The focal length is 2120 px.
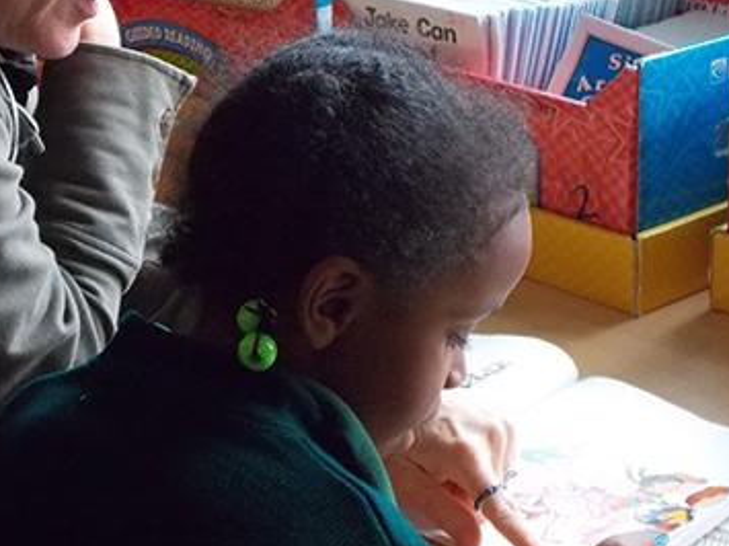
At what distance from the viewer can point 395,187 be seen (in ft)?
3.44

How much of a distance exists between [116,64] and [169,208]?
0.98ft

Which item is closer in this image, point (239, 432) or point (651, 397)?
point (239, 432)

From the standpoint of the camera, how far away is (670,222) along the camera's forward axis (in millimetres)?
1726

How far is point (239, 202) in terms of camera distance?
1.06m

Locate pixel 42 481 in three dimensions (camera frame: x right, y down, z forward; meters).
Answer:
(-0.16, 0.10, 1.05)

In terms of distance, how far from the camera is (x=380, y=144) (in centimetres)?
105

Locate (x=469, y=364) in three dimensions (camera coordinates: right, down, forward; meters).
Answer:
(0.08, 0.07, 1.56)

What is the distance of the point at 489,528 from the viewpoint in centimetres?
138

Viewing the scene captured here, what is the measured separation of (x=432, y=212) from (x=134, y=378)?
0.56ft

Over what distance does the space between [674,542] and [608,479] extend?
0.10 meters

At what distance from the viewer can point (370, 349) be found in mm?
1074

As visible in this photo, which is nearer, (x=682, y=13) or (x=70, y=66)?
(x=70, y=66)

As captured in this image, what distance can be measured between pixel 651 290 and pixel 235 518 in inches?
30.7

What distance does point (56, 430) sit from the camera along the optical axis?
106cm

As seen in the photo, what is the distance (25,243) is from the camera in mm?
1219

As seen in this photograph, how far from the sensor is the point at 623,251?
5.55 feet

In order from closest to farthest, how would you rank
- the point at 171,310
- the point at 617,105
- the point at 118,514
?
the point at 118,514 < the point at 171,310 < the point at 617,105

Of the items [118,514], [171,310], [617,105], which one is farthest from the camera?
[617,105]

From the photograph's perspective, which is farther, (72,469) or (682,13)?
(682,13)

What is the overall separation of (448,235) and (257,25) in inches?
36.5

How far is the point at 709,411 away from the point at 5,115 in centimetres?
56

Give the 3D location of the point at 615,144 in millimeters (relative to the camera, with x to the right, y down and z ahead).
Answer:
(198, -102, 1682)
